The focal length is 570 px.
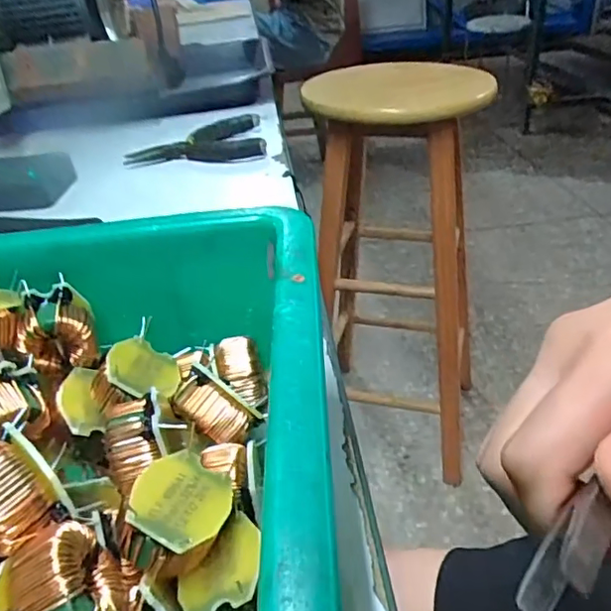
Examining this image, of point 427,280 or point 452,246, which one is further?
point 427,280

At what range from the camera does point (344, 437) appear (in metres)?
0.224

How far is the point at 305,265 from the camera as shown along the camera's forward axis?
0.182m

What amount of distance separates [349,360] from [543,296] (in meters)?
0.618

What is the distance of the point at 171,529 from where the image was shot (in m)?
0.145

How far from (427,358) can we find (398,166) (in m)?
1.016

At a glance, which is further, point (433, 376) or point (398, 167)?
point (398, 167)

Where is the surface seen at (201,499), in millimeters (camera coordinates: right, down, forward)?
(-28, 53, 156)

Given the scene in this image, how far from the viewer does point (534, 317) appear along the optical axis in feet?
4.902

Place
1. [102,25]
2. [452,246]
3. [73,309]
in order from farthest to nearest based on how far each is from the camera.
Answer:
[452,246]
[102,25]
[73,309]

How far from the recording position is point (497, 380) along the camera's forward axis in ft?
4.247

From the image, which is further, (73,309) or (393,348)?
(393,348)

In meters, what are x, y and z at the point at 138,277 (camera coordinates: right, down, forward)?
(-0.067, -0.011, 0.227)

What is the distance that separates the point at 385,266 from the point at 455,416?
0.804 meters

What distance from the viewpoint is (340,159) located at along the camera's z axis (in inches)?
48.36

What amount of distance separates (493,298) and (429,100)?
3.006 ft

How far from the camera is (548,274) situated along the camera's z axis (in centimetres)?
168.0

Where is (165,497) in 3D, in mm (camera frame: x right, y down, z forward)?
(-37, 51, 151)

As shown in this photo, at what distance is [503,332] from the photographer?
145.6 centimetres

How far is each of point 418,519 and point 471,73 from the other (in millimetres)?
756

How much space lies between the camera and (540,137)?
2.580m

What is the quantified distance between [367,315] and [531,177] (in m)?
1.405

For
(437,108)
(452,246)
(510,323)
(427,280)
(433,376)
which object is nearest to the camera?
(437,108)
